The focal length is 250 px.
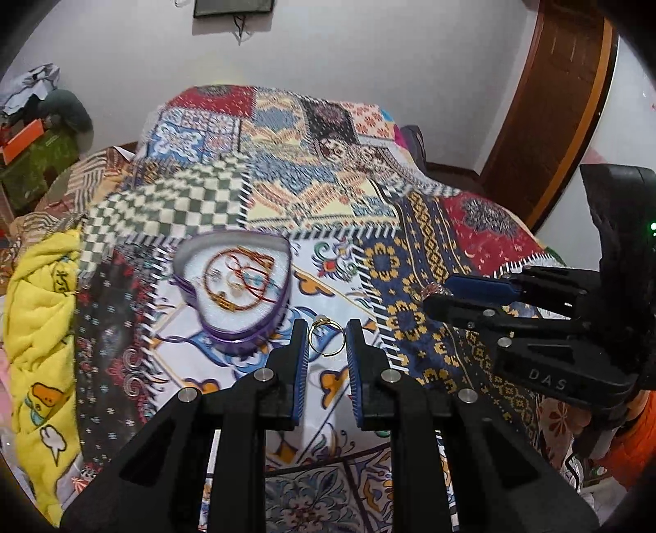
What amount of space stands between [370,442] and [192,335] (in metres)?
0.147

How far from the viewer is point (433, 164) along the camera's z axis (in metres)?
1.812

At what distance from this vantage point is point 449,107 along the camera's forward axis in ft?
4.647

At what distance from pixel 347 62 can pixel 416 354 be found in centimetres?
150.2

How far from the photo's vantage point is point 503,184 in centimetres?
161.0

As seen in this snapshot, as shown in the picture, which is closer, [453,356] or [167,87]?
[453,356]

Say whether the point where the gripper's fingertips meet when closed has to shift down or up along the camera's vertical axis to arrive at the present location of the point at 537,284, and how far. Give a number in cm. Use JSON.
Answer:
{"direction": "up", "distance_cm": 2.1}

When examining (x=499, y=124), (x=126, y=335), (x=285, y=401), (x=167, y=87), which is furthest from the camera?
(x=499, y=124)

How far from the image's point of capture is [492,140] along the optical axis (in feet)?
5.388

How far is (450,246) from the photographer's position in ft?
0.979

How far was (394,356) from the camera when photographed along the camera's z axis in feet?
0.620

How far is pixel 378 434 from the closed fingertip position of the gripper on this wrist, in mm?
80

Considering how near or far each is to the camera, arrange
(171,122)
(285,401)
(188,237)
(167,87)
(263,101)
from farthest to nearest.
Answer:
(167,87), (263,101), (171,122), (188,237), (285,401)

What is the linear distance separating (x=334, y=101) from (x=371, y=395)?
87.5 cm

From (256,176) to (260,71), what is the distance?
122.2 centimetres

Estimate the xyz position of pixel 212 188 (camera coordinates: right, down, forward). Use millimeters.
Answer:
(-128, -83, 246)

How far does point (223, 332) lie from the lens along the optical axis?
14.8cm

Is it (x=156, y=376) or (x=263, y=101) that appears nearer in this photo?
(x=156, y=376)

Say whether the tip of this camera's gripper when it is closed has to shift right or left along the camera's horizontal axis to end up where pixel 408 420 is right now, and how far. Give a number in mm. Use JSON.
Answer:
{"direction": "right", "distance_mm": 22}

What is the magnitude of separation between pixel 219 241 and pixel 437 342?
21.1cm

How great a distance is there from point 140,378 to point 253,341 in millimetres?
106

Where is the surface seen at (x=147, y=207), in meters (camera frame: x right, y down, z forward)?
(-0.211, -0.066, 0.232)

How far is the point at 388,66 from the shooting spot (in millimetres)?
1135

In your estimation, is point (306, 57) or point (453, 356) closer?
point (453, 356)

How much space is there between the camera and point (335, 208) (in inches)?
10.51

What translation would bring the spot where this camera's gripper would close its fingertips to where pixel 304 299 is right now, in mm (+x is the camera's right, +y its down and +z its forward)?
(-21, -5, 79)

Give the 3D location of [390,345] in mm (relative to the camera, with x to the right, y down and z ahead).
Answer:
(51, 67, 197)
